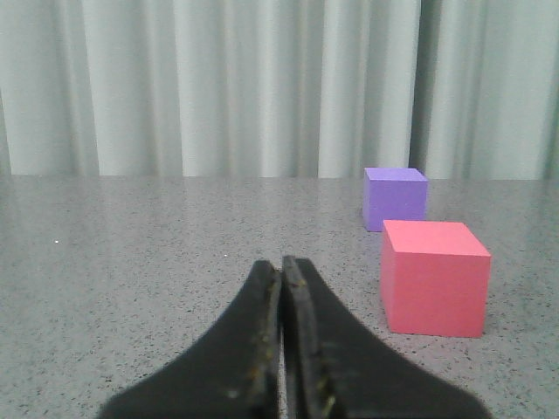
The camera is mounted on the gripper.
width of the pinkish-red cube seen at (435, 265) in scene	2.9 inches
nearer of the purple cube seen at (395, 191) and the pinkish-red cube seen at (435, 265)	the pinkish-red cube
